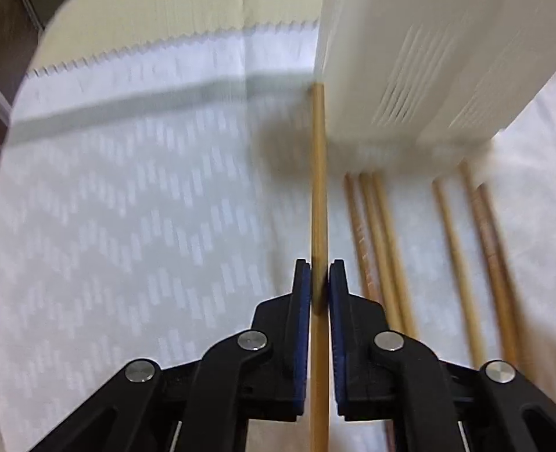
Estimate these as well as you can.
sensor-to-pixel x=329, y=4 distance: 15.1 cm
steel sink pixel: steel sink not visible
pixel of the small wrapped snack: not in view
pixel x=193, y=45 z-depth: 25.0 cm
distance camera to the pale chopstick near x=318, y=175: 15.1 cm
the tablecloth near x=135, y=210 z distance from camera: 20.1 cm
